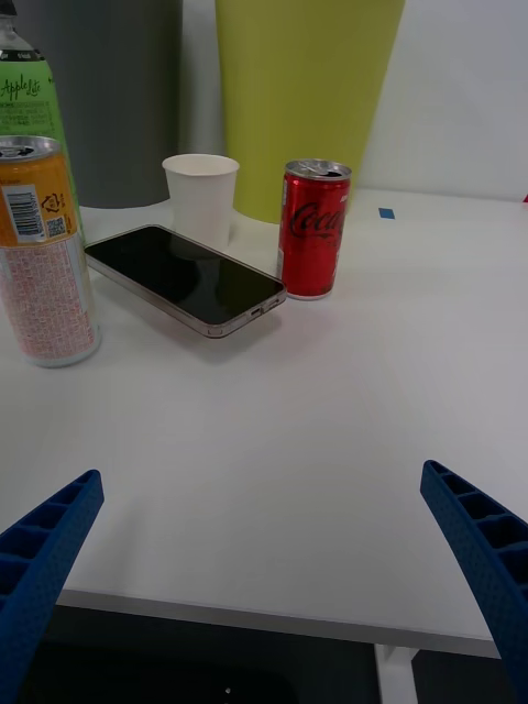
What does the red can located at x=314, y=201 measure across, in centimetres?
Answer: 4.8 cm
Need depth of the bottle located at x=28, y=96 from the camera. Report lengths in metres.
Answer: 0.311 m
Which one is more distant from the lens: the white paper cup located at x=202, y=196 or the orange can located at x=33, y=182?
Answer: The white paper cup
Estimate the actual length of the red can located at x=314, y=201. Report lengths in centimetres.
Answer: 11.2 cm
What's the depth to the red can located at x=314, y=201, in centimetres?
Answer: 32.1 cm
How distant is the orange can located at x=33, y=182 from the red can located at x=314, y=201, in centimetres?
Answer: 18.9 cm
